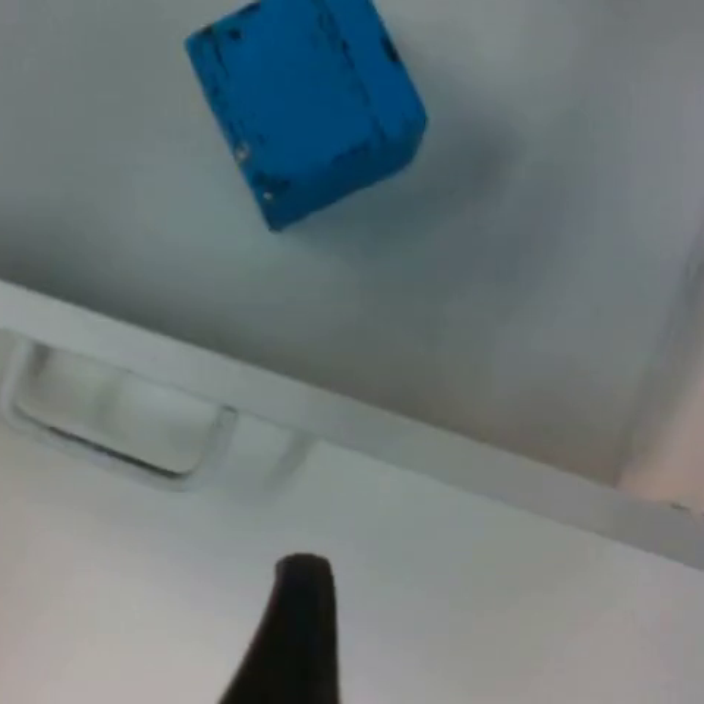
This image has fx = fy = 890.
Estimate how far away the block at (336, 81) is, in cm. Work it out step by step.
True size ≈ 5.0 cm
Edges: (225, 137), (397, 51)
Apparent size = sqrt((397 - 225)^2 + (137 - 51)^2) = 192 px
Depth = focal length * true size / apparent size = 890 * 5.0 / 192 = 23.2 cm
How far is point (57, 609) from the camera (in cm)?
27.2
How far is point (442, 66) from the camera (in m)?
0.299
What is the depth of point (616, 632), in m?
0.270
